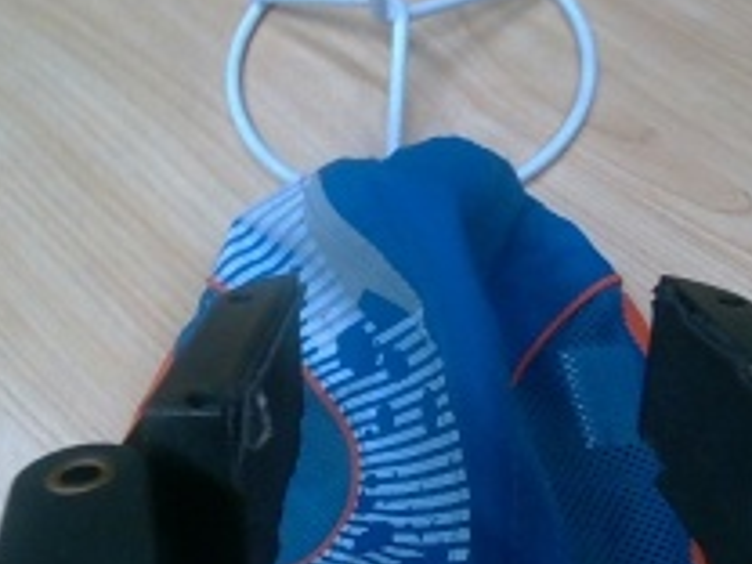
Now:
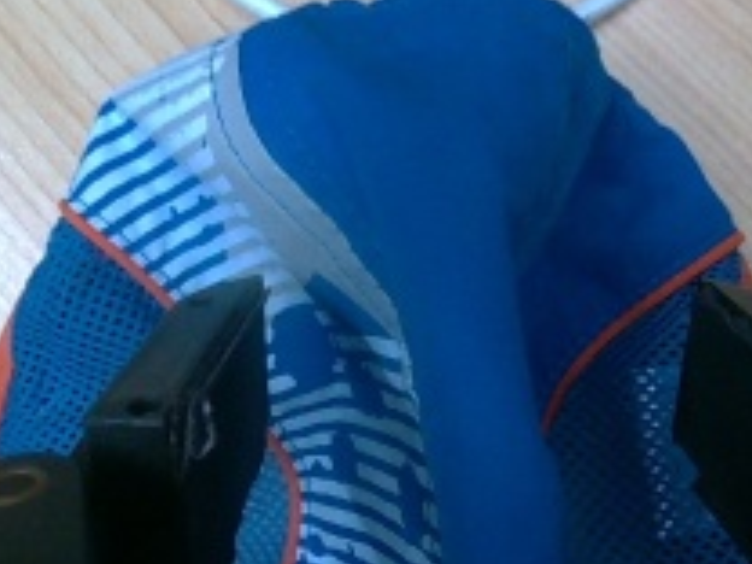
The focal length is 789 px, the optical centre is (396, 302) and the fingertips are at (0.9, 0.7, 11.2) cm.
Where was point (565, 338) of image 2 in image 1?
[522, 333]
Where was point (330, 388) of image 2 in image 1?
[374, 376]
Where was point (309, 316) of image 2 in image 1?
[361, 329]
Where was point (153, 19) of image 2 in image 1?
[236, 201]
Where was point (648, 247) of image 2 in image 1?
[563, 283]
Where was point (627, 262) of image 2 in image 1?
[551, 292]
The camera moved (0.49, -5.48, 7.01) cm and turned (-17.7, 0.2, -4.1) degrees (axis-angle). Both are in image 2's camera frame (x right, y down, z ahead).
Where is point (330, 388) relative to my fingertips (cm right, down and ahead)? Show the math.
Match in image 1: (374, 376)
Lens distortion: small
Without the rotation = (374, 376) rotated by (17.7, -0.2, 4.1) degrees = (374, 128)
Parallax in y = 128 - 388 = -260 px
Pixels from centre = 128 - 302 = -174 px
Depth = (focal length * move down - pixels from centre * move ahead) / parallax = (789 * (-5.48) - (-174) * 7.01) / (-260) = (-4323.72 - (-1219.74)) / (-260) = -3103.98 / (-260) = 11.9 cm
Right of the camera = (x - centre x) * depth / focal length = (330 - 396) * 11.9 / 789 = -1.0 cm
Down from the camera = (y - centre y) * depth / focal length = (388 - 302) * 11.9 / 789 = 1.3 cm
Offset = (right, down, depth) - fingertips = (-1.0, 1.3, 11.9) - (0.9, 0.7, 11.2) = (-1.9, 0.6, 0.7) cm
Would closing now pinch that exact spot? yes
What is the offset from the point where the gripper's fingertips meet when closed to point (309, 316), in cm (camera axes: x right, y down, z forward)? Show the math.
Match in image 1: (361, 329)
Lens distortion: small
Without the rotation = (361, 329) rotated by (17.7, -0.2, 4.1) degrees = (364, 77)
Parallax in y = 77 - 316 = -239 px
Pixels from centre = 77 - 302 = -225 px
Depth = (focal length * move down - pixels from centre * move ahead) / parallax = (789 * (-5.48) - (-225) * 7.01) / (-239) = (-4323.72 - (-1577.25)) / (-239) = -2746.47 / (-239) = 11.5 cm
Right of the camera = (x - centre x) * depth / focal length = (309 - 396) * 11.5 / 789 = -1.3 cm
Down from the camera = (y - centre y) * depth / focal length = (316 - 302) * 11.5 / 789 = 0.2 cm
Offset = (right, down, depth) - fingertips = (-1.3, 0.2, 11.5) - (0.9, 0.7, 11.2) = (-2.2, -0.5, 0.3) cm
Would closing now pinch that exact spot? maybe
